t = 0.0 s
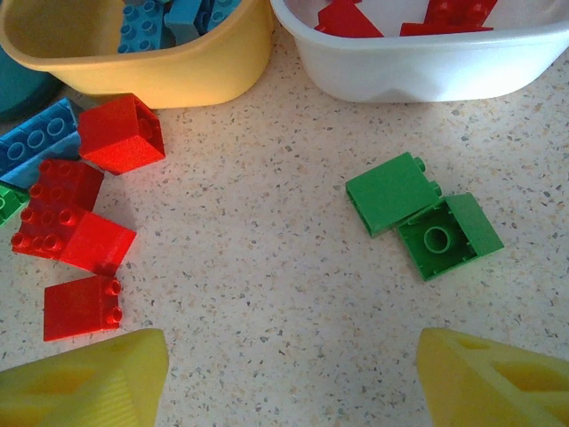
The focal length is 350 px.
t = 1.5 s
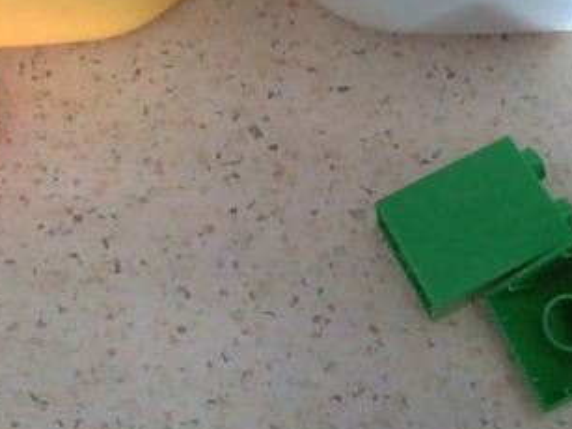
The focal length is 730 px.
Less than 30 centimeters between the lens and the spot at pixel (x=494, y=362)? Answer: yes
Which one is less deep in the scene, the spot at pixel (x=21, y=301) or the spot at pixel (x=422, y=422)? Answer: the spot at pixel (x=422, y=422)
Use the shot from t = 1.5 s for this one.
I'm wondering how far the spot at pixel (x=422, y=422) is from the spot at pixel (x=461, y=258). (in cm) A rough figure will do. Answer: around 4 centimeters
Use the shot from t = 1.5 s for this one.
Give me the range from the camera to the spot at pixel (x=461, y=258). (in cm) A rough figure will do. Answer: around 18 centimeters
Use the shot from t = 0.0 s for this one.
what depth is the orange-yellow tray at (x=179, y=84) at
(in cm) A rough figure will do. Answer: around 20 centimeters
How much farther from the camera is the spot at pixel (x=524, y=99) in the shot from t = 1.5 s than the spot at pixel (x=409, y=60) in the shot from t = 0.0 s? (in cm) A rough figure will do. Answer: 5 centimeters
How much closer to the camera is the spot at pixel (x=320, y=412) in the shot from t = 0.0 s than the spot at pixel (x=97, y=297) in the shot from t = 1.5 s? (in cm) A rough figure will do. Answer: 3 centimeters
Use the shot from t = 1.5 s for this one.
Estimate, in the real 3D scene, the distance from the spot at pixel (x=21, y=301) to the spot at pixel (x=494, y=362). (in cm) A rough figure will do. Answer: around 13 centimeters
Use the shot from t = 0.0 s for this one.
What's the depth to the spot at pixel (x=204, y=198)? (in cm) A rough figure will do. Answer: around 22 centimeters
